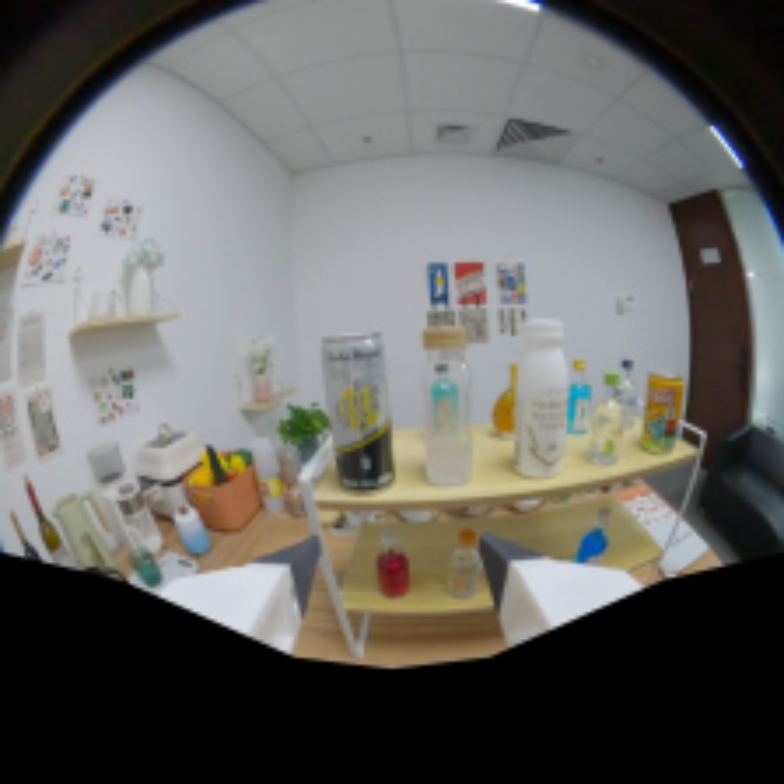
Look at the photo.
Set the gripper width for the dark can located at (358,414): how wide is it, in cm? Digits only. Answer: 4.8
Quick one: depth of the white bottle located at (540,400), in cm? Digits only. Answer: 24.7
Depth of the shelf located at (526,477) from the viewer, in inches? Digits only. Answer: 10.7
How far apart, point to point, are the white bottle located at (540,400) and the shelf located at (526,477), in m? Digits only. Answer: 0.080
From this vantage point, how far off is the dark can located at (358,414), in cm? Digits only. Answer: 25.5
